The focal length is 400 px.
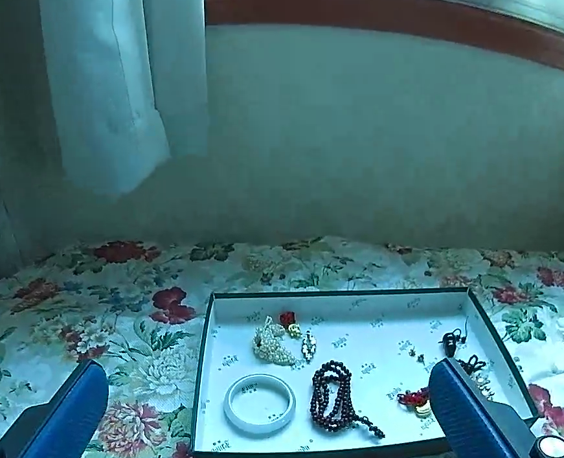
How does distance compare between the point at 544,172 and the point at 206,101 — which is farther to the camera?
the point at 544,172

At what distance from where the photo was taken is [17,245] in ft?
2.362

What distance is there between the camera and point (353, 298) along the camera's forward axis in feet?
1.553

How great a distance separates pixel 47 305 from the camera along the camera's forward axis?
0.492m

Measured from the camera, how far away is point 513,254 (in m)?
0.648

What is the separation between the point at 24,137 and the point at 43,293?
25.5cm

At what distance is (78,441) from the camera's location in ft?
0.284

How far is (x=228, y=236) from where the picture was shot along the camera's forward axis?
702 millimetres

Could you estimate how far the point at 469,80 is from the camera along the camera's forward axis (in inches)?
23.19

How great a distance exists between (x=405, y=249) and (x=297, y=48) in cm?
36.4

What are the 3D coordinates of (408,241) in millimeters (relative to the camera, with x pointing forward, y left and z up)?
(721, -236, -22)

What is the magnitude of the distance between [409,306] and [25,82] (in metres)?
0.647

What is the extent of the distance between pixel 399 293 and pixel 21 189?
0.689 meters

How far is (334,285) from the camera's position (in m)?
0.540

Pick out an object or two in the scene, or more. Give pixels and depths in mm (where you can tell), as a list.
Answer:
- dark red bead necklace (333, 399)
- white bangle (260, 404)
- green-rimmed white tray (288, 457): 287 mm

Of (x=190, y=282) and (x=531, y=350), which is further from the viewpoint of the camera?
(x=190, y=282)

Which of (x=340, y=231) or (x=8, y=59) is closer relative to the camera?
(x=8, y=59)

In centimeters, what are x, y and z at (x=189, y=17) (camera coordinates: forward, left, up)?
(46.7, 11.9, 28.1)
